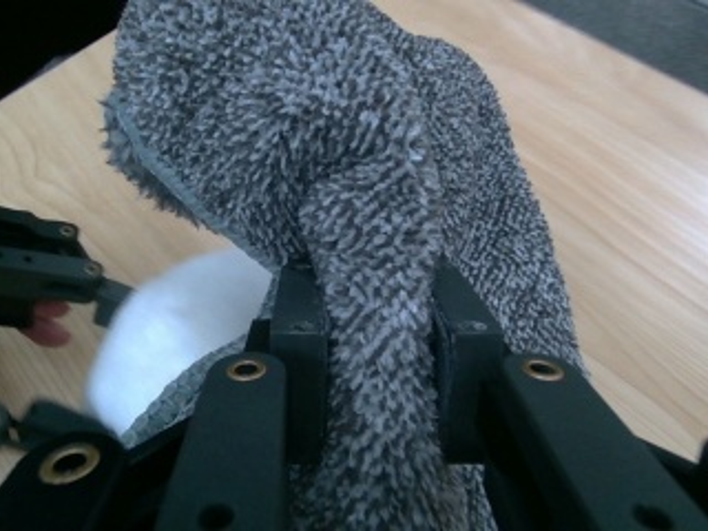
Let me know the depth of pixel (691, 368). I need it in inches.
9.7 inches
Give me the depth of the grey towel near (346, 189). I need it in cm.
8.7 centimeters
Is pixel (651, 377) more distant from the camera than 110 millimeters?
yes
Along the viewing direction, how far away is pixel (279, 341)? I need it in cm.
7.4 centimeters
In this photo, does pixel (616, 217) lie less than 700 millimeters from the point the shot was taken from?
yes
